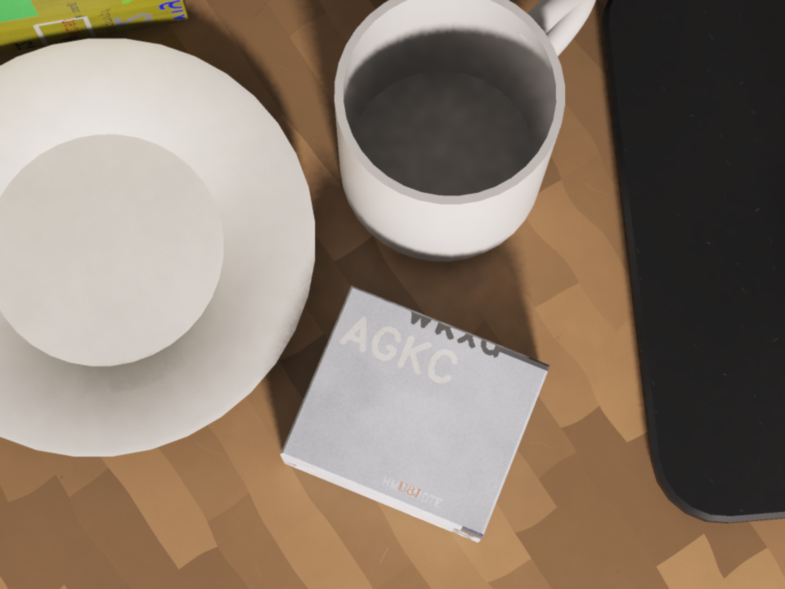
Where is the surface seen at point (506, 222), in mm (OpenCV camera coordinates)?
(42, -26, 629)

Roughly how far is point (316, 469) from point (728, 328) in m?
0.164

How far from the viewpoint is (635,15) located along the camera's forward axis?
66.9 centimetres

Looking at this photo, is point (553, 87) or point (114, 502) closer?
point (553, 87)

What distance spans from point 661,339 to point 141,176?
208 millimetres

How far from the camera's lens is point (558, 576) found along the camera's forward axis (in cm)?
63.4

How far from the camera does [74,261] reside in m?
0.654

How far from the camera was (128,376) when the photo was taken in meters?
0.642

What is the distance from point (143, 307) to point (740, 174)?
0.233 m

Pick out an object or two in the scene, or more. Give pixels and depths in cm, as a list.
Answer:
- box [414, 414]: 61.6 cm
- plate [140, 246]: 65.5 cm

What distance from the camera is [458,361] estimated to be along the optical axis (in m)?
0.620

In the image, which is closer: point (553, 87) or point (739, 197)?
point (553, 87)

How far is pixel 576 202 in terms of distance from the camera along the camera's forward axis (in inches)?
26.13

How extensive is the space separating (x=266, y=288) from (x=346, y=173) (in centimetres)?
5.5

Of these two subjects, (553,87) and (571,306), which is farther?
(571,306)

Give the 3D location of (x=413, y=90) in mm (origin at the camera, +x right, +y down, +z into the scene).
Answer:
(8, -79, 669)

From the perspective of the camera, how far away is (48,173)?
2.167 ft

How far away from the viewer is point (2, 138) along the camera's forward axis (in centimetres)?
65.7
